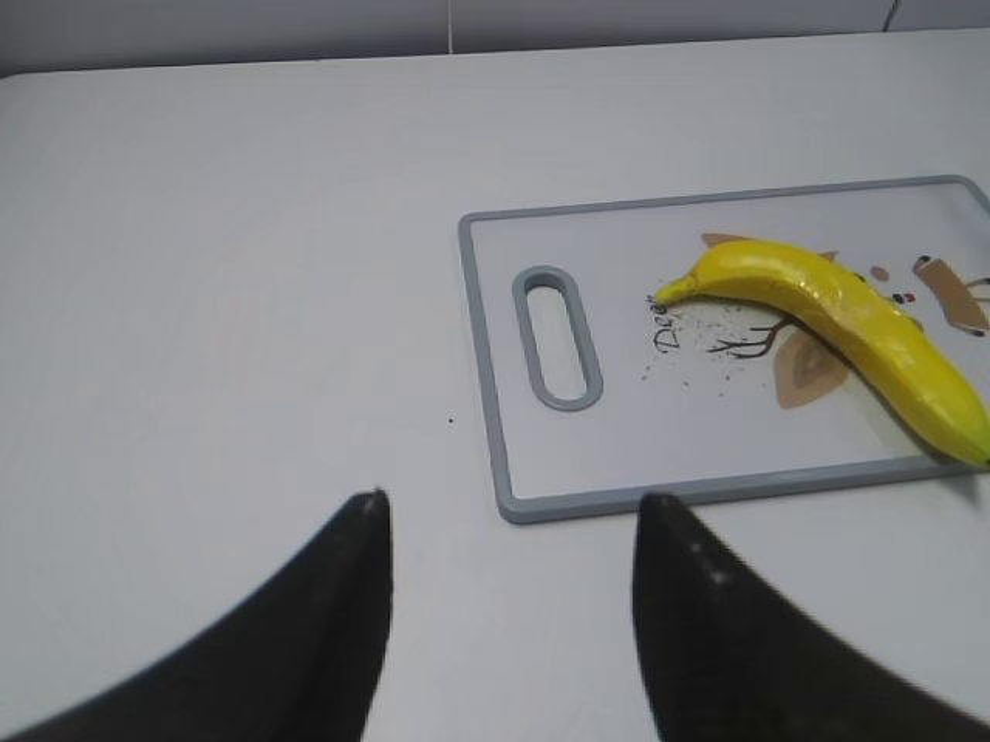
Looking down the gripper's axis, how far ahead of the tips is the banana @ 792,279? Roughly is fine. 0.31 meters
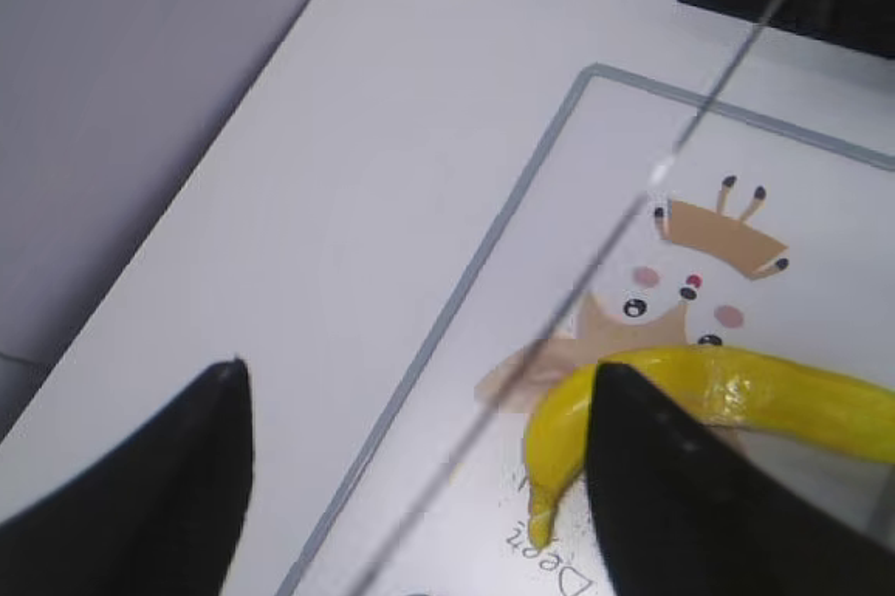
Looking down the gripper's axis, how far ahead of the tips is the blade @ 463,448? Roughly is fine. 0.22 meters
